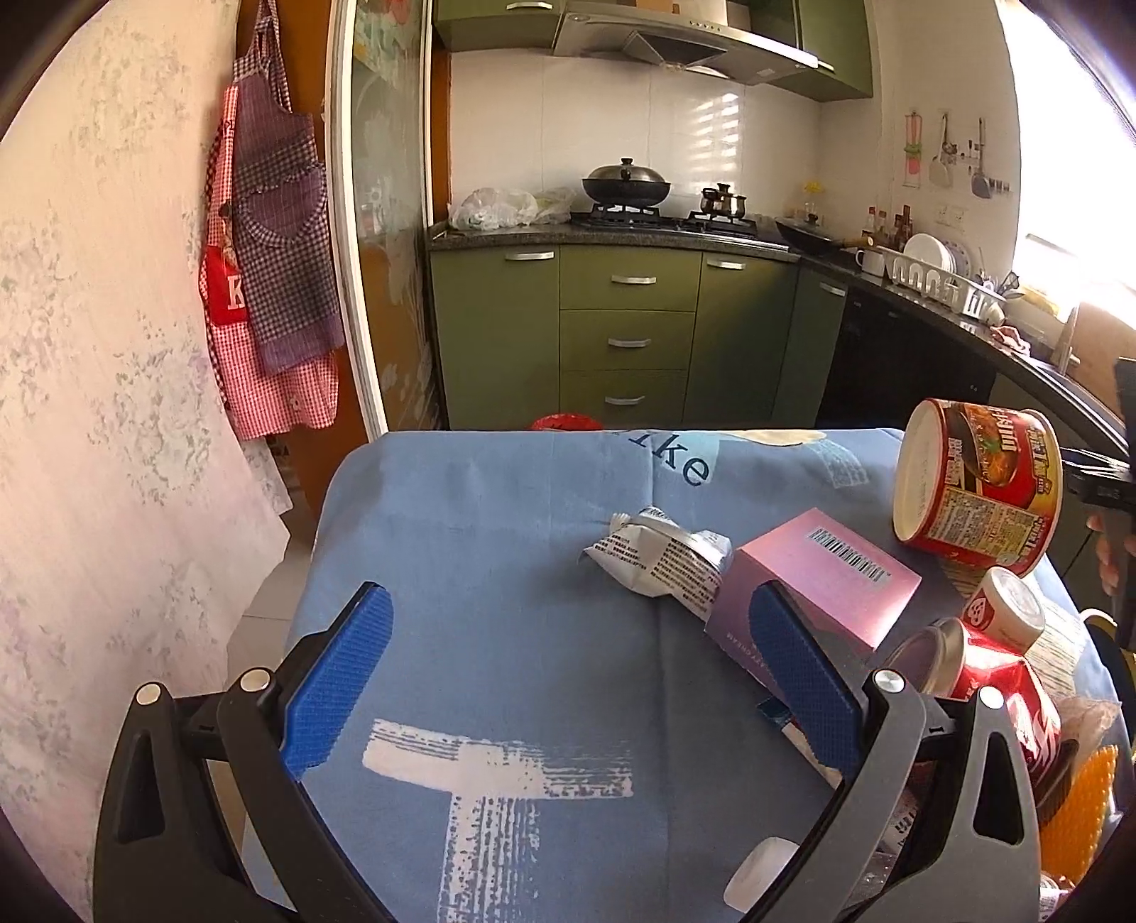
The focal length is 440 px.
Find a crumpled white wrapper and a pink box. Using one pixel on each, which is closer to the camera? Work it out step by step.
Crumpled white wrapper: at (659, 558), depth ≈ 22.1 cm
Pink box: at (823, 576), depth ≈ 15.8 cm
Compare the depths: 15.8 < 22.1
Closer to the camera: pink box
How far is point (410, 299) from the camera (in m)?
1.085
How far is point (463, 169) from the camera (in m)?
1.418
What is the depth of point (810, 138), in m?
1.368
